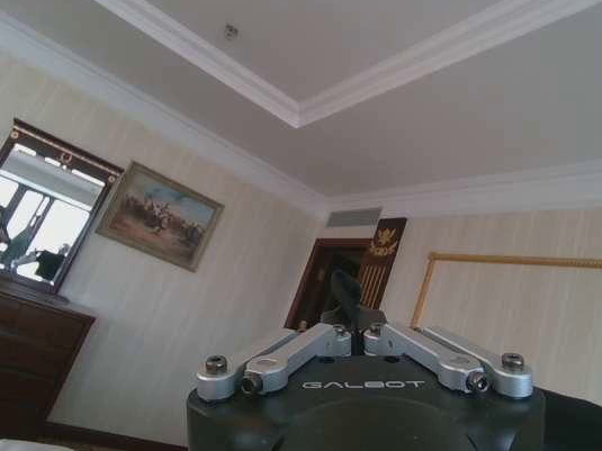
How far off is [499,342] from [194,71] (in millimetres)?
2352

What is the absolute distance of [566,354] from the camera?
190.8 cm

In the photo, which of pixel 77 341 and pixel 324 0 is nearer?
pixel 324 0

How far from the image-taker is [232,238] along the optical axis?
3.766m

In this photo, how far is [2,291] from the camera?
2.573m

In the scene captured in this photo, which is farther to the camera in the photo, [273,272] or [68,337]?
[273,272]

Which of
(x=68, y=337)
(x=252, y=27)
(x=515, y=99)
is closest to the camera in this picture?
(x=515, y=99)

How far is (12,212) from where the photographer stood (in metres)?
2.982

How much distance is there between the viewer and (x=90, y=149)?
3.249m

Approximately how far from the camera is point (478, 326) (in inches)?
92.00

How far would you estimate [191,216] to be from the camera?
3.596m

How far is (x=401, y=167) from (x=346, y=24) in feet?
3.955

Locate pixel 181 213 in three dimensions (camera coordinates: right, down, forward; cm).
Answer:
(-93.6, -10.0, 355.5)

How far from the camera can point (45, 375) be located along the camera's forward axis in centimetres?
267.7

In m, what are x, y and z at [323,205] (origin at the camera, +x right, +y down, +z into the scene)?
(0.218, -0.195, 4.212)

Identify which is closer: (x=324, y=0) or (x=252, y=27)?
(x=324, y=0)

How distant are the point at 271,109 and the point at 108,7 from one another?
3.470ft

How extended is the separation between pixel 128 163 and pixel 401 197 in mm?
2061

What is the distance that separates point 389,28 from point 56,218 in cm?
250.6

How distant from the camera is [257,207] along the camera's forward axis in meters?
3.887

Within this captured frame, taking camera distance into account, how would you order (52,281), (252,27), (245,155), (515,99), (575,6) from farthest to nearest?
(245,155) → (52,281) → (252,27) → (515,99) → (575,6)

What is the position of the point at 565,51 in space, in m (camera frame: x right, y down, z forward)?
(0.982, -0.649, 1.571)

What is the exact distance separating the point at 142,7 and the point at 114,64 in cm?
75.3
